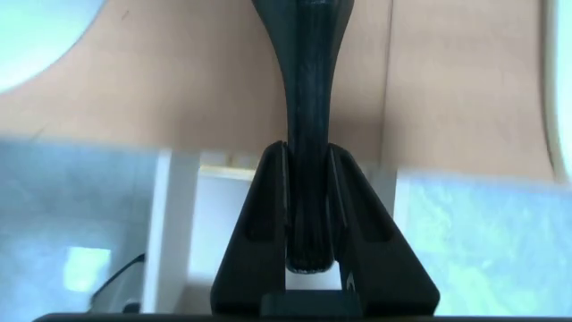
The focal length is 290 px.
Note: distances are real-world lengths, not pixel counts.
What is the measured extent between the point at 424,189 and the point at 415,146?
33.65 inches

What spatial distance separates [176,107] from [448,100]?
0.15 m

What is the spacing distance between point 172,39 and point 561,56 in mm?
208

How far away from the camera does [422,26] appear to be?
16.7 cm

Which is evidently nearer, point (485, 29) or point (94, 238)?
point (485, 29)

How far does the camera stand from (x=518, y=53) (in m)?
0.16

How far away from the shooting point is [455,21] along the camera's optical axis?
167mm

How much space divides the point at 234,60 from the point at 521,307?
1223 mm

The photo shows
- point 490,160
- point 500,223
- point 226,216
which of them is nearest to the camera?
point 490,160

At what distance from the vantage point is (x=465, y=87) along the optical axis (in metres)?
0.16

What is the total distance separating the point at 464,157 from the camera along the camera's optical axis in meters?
0.16

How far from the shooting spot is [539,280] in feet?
3.03

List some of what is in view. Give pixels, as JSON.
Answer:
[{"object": "black-handled utensil", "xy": [304, 62]}]

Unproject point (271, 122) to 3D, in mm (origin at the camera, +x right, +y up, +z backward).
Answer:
(-7, 20, -161)

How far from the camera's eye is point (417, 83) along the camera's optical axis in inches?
6.41

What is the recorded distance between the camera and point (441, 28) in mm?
167

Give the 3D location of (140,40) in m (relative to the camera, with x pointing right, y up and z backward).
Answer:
(-0.081, 0.067, -0.165)

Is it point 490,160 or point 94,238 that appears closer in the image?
point 490,160
